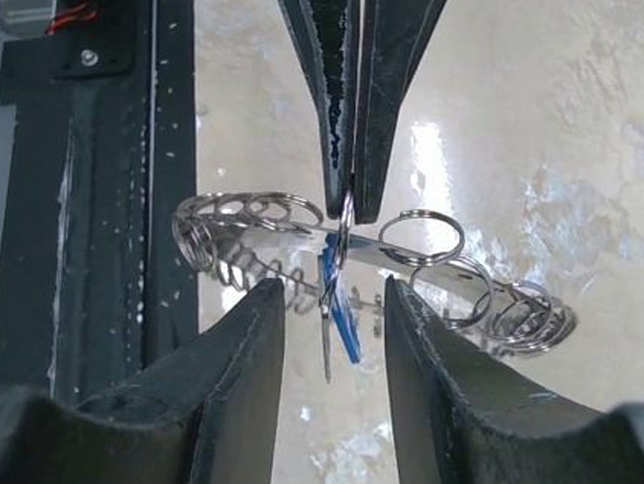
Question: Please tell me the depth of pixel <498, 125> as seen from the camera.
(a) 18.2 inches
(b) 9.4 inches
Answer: a

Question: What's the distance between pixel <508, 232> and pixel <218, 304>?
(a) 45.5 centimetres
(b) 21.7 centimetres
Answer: b

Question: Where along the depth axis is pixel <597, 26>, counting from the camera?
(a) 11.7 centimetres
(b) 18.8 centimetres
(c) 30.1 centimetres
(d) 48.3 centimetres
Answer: d

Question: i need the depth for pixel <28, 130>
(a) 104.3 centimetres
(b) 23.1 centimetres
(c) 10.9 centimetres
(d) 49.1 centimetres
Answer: d

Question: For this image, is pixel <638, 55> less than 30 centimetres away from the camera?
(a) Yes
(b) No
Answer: b

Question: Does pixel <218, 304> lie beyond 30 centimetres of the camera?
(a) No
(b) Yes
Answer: b

